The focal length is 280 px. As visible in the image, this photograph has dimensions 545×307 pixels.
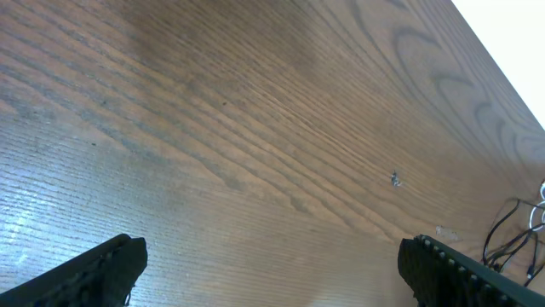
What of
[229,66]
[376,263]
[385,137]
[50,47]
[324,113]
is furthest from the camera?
[376,263]

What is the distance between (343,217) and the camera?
13.85 inches

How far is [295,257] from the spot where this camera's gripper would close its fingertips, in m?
0.246

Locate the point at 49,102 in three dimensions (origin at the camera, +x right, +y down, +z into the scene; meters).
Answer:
(-0.158, -0.036, 0.192)

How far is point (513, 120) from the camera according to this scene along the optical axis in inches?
21.47

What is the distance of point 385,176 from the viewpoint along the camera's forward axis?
380 millimetres

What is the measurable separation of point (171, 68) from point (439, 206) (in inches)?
18.04

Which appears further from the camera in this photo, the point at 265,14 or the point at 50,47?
the point at 265,14

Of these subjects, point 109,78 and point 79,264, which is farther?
point 109,78

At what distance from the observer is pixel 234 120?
26.1cm

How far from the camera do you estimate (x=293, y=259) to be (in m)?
0.323

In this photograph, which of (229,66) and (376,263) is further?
(376,263)

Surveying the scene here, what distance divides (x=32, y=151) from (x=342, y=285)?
14.36 inches

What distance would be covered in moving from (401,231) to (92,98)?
1.387ft

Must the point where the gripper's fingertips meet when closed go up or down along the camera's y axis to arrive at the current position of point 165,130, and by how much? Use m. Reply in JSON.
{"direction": "up", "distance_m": 0.053}

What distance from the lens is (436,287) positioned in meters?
0.081

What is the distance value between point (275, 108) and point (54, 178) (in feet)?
0.628

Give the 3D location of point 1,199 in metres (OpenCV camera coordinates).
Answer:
(-0.187, 0.031, 0.188)

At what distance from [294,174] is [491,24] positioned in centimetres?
38.5

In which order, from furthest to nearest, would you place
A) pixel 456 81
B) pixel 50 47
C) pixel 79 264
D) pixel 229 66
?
pixel 456 81
pixel 229 66
pixel 50 47
pixel 79 264

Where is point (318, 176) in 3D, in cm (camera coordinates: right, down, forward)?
(5.1, 2.7, 32.2)

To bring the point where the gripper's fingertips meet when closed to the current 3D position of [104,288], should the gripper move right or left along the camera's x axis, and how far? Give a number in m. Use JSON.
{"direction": "left", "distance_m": 0.048}

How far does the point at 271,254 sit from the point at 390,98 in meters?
0.246

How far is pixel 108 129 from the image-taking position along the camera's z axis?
0.696ft

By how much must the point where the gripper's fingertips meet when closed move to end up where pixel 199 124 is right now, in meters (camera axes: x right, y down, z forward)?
(-0.066, -0.060, 0.151)

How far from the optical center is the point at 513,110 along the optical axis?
0.539 meters

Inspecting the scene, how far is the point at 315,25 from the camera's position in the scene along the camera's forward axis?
0.288 metres
